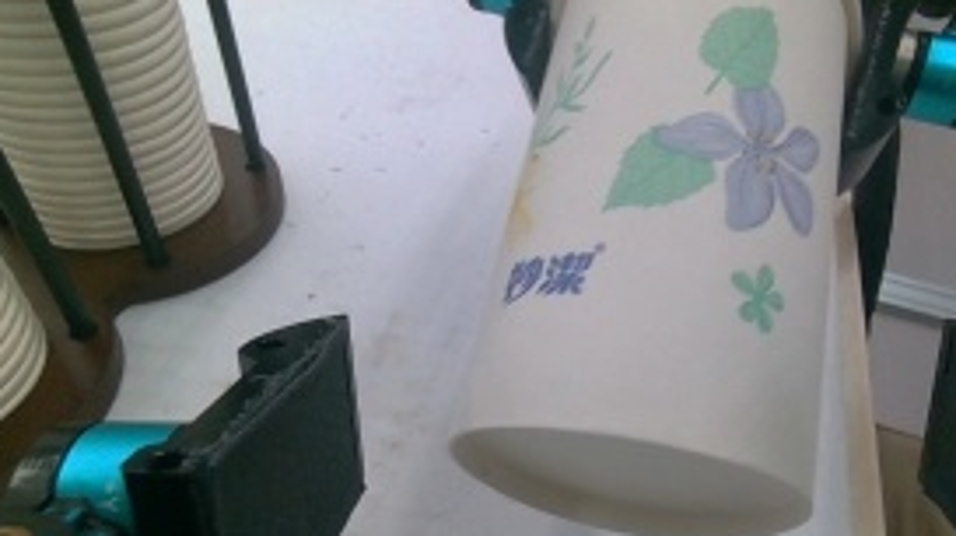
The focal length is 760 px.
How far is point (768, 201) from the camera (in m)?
0.106
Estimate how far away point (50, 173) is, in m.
0.244
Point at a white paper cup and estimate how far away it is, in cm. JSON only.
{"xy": [642, 387], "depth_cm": 9.4}
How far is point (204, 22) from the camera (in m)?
0.444
